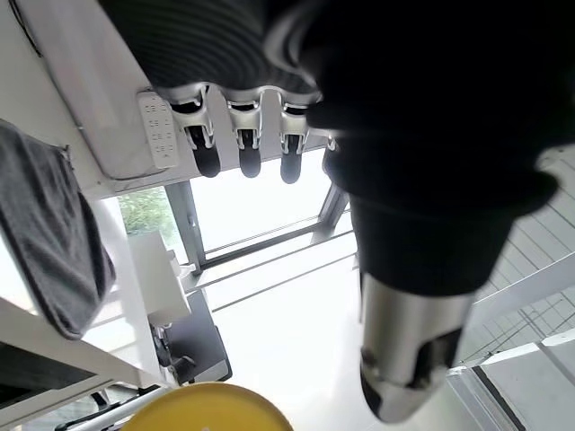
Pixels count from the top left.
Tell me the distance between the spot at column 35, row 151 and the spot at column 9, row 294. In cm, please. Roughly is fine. about 21 cm
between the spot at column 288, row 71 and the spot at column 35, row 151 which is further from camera the spot at column 35, row 151
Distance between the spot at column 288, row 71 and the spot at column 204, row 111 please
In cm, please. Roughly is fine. about 8 cm
